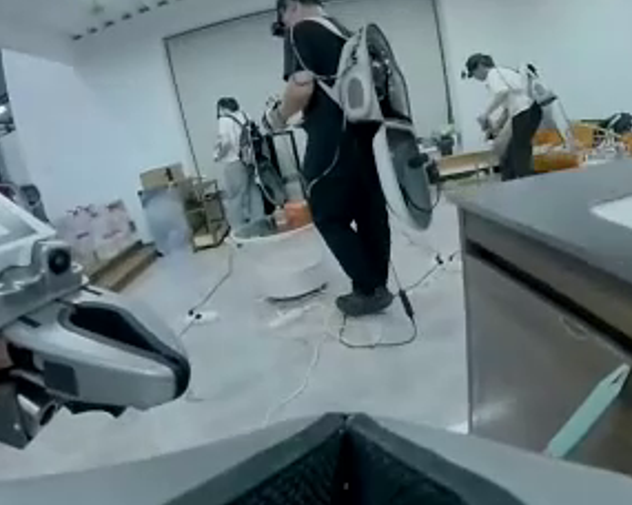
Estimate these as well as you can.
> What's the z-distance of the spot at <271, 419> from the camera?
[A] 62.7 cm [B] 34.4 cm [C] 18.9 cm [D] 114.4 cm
[D] 114.4 cm
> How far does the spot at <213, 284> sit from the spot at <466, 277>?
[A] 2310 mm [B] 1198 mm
[A] 2310 mm
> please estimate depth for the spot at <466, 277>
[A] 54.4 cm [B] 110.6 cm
[A] 54.4 cm
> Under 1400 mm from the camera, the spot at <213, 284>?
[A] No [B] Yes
[A] No
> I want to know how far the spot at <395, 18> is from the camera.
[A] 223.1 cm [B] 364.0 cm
[B] 364.0 cm
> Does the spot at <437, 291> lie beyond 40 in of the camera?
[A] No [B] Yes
[B] Yes
